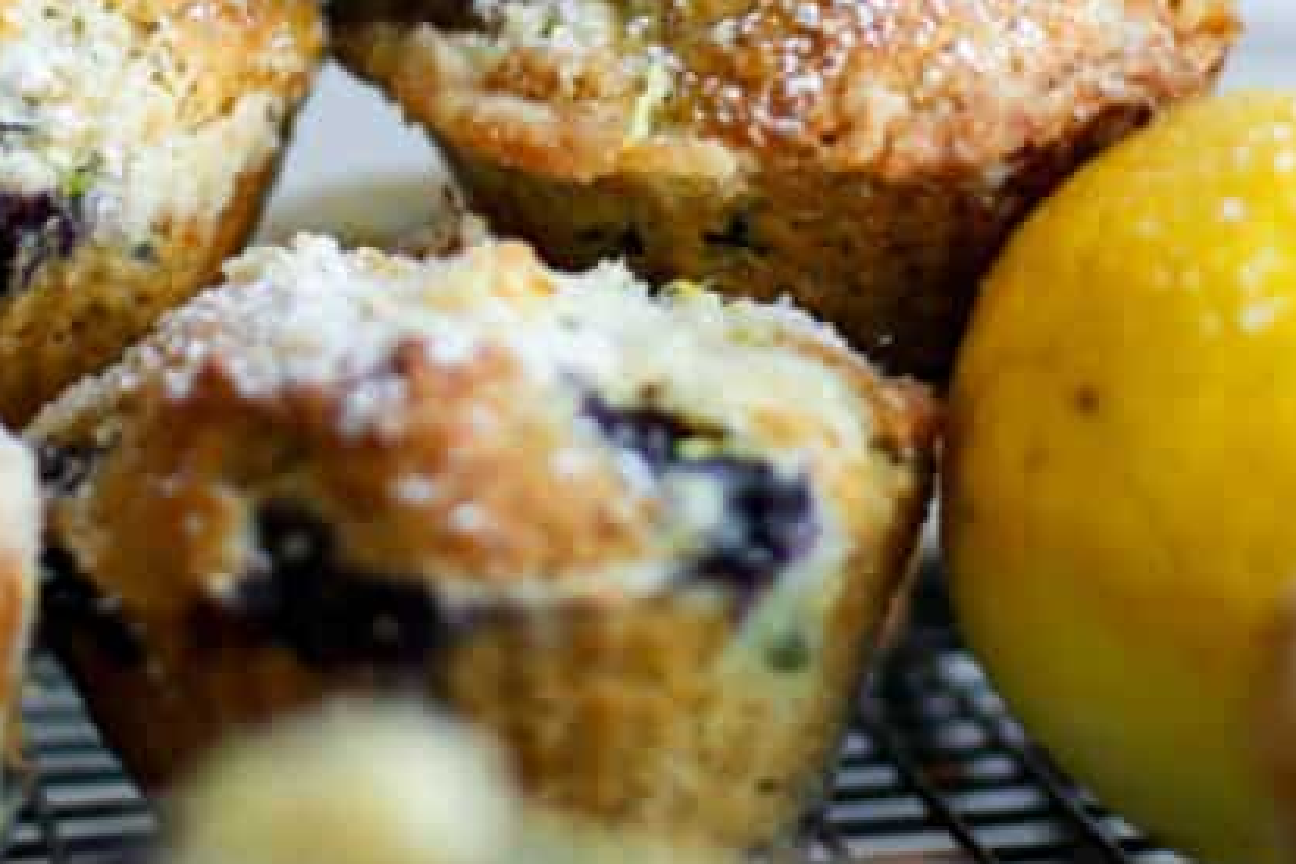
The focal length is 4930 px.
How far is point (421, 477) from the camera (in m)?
0.364
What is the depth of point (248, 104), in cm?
43.0
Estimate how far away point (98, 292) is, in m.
0.421
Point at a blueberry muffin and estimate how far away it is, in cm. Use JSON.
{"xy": [809, 61], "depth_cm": 42.2}
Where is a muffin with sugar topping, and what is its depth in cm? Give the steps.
Position in the image: (489, 524)
Edges: (45, 486), (909, 555)
Apparent size = √((909 - 45)² + (555 - 486)²) = 867 px
Physical size ≈ 6.6 cm
Distance from the camera = focal length · physical size / apparent size = 4930 · 6.6 / 867 = 37.5 cm
